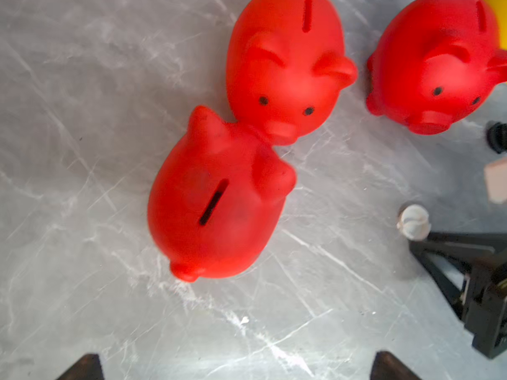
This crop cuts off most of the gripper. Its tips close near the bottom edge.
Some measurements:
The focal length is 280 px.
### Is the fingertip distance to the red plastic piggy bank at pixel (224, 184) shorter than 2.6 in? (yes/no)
No.

